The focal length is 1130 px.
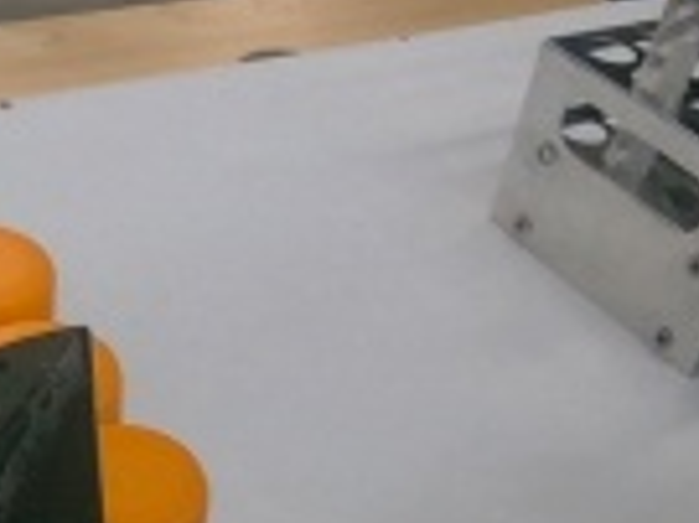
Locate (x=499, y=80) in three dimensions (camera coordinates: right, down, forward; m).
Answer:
(0.069, -0.082, 0.531)

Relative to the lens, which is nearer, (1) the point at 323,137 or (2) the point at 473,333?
(2) the point at 473,333

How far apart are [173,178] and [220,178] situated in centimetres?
1.7

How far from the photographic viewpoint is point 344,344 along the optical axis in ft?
1.166

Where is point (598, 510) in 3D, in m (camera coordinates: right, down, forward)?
(0.071, 0.071, 0.314)

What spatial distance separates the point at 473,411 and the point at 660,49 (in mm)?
132

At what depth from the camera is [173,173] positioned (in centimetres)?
41.7

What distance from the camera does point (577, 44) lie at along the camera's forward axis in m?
0.392

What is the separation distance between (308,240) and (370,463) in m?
0.108

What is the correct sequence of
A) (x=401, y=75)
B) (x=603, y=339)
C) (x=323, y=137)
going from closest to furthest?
1. (x=603, y=339)
2. (x=323, y=137)
3. (x=401, y=75)

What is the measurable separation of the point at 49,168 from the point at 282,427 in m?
0.146

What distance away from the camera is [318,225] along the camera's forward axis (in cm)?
40.7

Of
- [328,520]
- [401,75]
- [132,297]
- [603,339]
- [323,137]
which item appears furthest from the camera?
[401,75]

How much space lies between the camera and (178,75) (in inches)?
18.81

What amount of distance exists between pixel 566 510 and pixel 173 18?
35.1 centimetres

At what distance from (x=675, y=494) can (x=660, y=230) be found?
0.292 feet

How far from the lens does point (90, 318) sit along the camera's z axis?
1.126 ft

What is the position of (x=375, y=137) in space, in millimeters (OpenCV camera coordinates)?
(11, -49, 466)

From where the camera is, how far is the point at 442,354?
14.14 inches

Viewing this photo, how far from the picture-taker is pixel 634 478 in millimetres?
327

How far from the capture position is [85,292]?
1.159 feet

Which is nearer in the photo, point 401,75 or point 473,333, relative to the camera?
point 473,333

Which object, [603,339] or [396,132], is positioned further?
[396,132]
